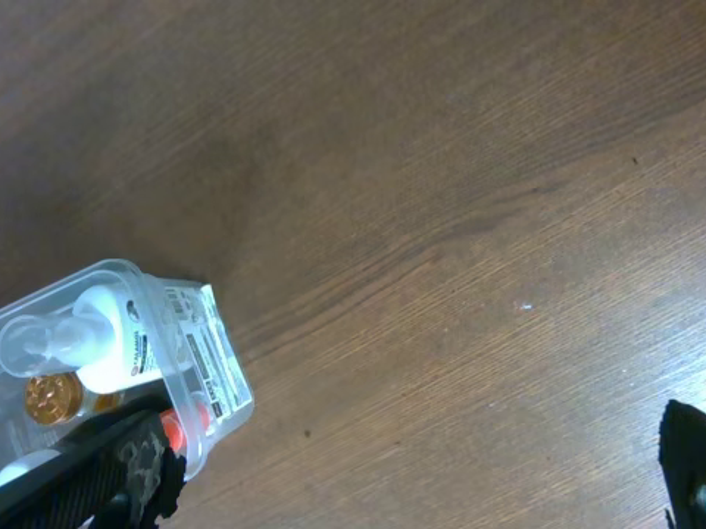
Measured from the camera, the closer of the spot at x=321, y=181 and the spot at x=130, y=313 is the spot at x=130, y=313.
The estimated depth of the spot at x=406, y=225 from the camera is 34.3 cm.
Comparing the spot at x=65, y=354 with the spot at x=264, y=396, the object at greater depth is the spot at x=264, y=396.
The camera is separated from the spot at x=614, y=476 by 30.6 cm.
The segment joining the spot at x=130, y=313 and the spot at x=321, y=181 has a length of 15.6 cm.
